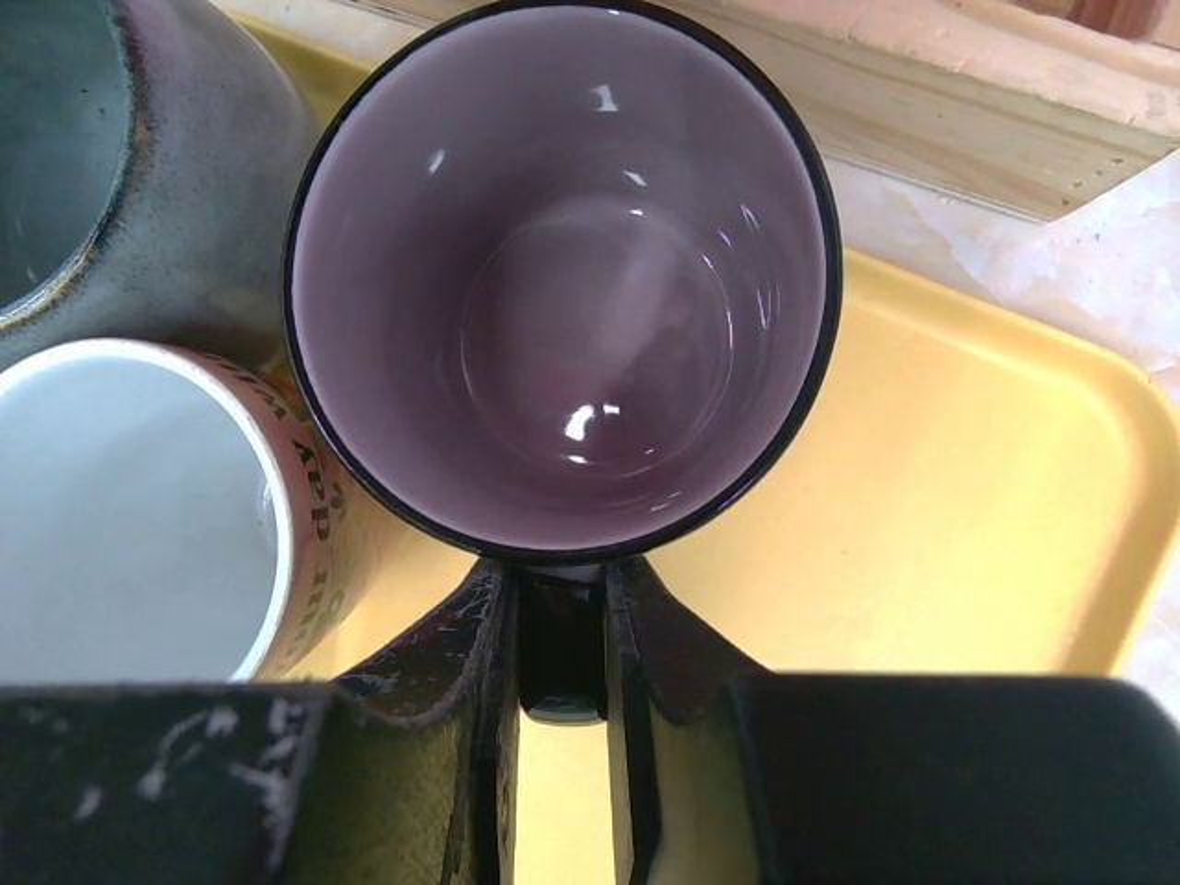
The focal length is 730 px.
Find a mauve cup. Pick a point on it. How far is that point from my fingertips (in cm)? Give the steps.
Where the fingertips would meet: at (571, 547), depth ~ 14.9 cm
Mauve cup: at (555, 277), depth ~ 15.6 cm
Ahead = object depth - fingertip depth = 15.6 - 14.9 = 0.7 cm
Right of the fingertips ~ -0.4 cm
Down from the fingertips ~ -5.7 cm
Distance = sqrt(ahead**2 + right**2 + down**2) = sqrt(0.7**2 + (-0.4)**2 + (-5.7)**2) = 5.8 cm
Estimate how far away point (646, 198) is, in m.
0.15
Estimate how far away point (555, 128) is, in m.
0.13
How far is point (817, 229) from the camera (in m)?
0.11
